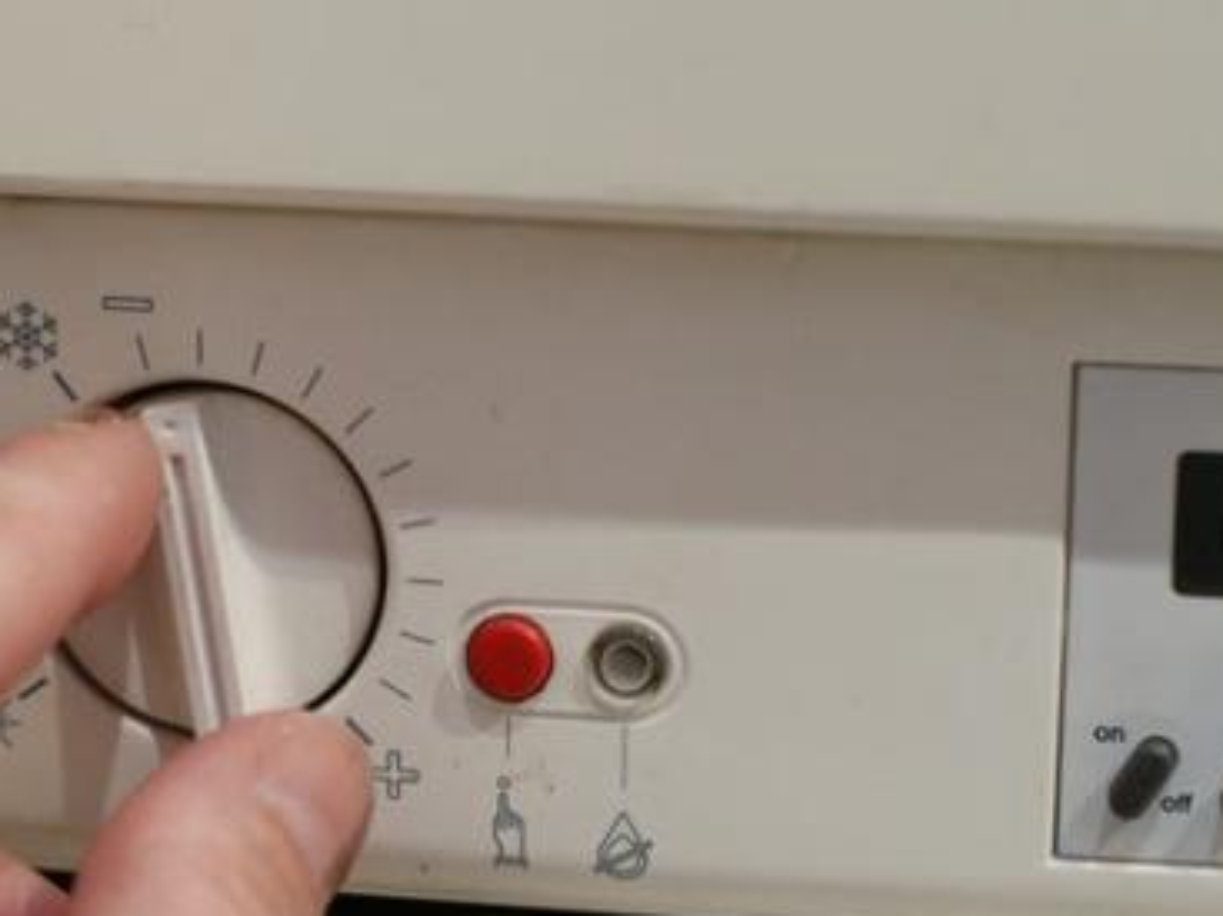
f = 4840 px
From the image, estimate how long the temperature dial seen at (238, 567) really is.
4.2 cm
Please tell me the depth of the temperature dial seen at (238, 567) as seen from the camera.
60.8 cm
